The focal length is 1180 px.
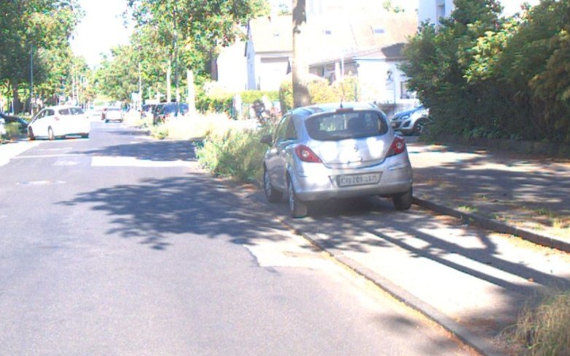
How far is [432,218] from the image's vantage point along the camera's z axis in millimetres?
15234

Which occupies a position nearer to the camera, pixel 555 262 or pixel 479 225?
pixel 555 262

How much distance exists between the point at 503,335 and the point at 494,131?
851 inches

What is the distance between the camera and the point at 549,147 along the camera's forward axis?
85.3 feet

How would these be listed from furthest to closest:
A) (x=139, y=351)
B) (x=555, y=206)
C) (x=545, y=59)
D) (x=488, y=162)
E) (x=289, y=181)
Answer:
1. (x=545, y=59)
2. (x=488, y=162)
3. (x=289, y=181)
4. (x=555, y=206)
5. (x=139, y=351)

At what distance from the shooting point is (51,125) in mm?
52843

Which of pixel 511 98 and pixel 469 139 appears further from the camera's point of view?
pixel 469 139

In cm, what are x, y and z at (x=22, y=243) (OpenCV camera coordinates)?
(-295, 70, 1311)

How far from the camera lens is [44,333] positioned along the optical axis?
26.0 feet

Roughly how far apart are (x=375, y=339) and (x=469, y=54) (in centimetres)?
2327

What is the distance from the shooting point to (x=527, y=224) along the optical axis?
43.7 ft

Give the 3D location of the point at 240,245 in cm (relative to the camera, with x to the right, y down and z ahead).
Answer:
(-50, 71, 1321)

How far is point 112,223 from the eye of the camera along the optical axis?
15.1 m

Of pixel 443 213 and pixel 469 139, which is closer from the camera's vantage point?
pixel 443 213

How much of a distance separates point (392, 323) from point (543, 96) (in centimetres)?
1689

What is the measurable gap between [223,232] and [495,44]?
15163 millimetres

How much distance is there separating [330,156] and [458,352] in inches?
336

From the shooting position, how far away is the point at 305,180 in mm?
16173

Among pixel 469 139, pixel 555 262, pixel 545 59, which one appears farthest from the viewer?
pixel 469 139

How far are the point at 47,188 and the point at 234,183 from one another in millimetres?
4002

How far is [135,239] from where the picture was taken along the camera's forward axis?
13.5 m

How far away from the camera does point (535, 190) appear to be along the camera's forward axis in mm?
17004

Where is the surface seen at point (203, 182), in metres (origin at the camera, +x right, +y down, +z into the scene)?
(-1.60, 0.09, 23.14)
